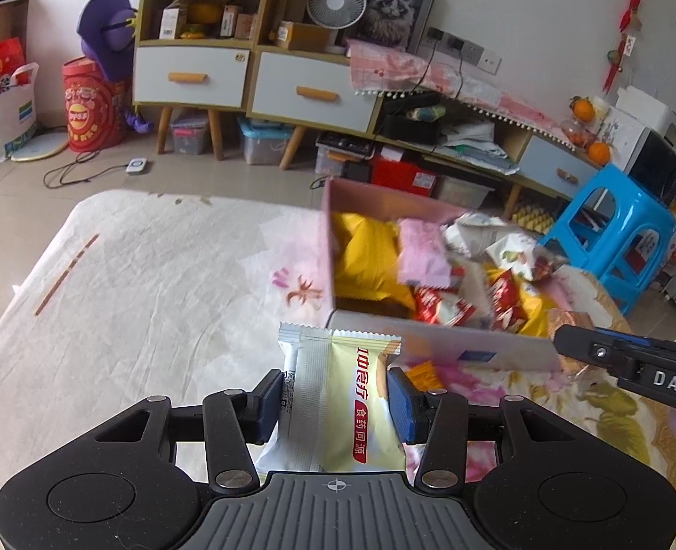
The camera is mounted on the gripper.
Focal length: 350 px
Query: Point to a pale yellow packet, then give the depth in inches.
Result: <338, 404>, 5.3in
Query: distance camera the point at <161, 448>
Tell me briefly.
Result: Its depth is about 2.6in.
